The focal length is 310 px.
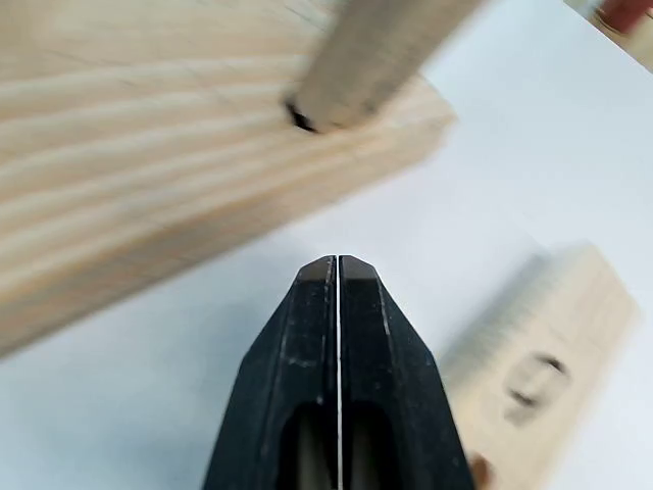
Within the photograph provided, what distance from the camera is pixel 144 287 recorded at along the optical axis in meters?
0.10

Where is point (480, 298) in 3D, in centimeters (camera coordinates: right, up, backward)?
(6.2, -1.9, -13.3)

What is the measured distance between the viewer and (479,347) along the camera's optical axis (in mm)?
118

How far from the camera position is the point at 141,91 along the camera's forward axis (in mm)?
109

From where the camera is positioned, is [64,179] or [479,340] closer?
[64,179]

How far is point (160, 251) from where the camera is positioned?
10.1 cm

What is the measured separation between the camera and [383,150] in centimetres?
14.2

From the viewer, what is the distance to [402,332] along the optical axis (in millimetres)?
64

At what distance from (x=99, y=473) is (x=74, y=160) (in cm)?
8.8

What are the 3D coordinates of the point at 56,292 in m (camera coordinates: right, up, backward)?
(-0.078, -0.011, -0.087)

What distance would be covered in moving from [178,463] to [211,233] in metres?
0.07

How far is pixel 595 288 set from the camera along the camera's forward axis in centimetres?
14.1

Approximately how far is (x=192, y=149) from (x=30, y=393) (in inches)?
3.32

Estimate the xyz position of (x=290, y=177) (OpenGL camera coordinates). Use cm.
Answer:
(-1.6, 2.8, -11.4)

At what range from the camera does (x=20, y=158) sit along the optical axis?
8.8 centimetres

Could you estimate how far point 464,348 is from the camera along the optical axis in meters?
0.12

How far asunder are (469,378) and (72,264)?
0.416ft

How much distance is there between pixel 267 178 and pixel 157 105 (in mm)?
45

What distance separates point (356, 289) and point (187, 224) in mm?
59

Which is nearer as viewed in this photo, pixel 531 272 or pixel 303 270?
pixel 303 270

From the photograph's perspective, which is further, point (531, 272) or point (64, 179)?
point (531, 272)
